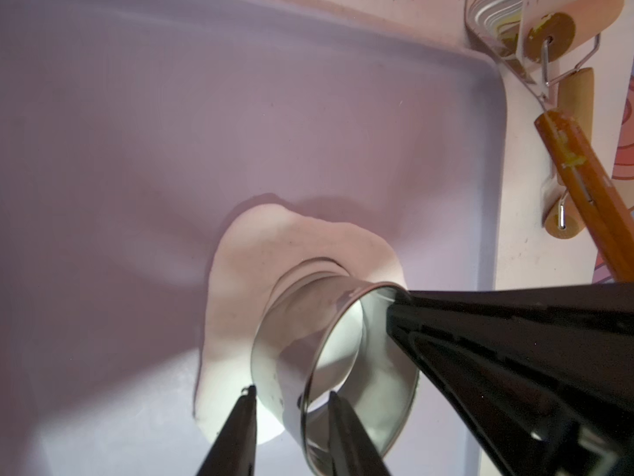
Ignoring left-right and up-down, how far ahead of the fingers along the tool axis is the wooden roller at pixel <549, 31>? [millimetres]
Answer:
Still 185 millimetres.
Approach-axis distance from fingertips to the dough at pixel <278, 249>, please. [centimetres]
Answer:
5.0 centimetres in the pointing direction.
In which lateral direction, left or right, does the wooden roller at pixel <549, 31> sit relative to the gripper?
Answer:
Going by the photo, right.
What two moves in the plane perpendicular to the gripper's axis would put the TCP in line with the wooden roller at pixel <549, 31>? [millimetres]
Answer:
The gripper should go 183 millimetres to the right and 122 millimetres up.
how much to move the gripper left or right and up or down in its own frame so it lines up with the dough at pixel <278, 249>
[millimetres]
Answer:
To line the gripper up with the dough at pixel <278, 249> in its own frame, it should move 5 millimetres to the left and 31 millimetres up.
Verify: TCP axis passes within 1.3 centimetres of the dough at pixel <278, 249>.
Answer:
Nope.
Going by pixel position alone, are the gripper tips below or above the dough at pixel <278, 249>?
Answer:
In the photo, the gripper tips are below the dough at pixel <278, 249>.
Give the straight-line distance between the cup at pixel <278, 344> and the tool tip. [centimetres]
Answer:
I estimate 2.5 centimetres.
